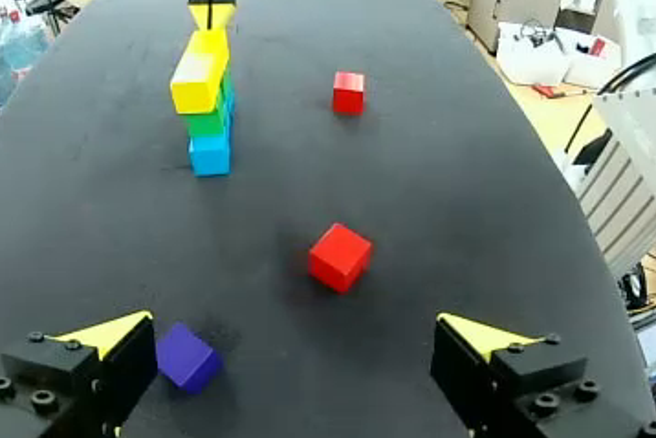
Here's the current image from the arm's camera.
### Which is it in the photo: is the small purple cube located at (187, 361) to the left or to the right of the red cube located at (338, 261)?
Left

### On the screen, to get to the small purple cube located at (187, 361), which vertical direction does the red cube located at (338, 261) need to take?
Down

### With the gripper camera view in mind, would the red cube located at (338, 261) be wider than 6 cm?
No

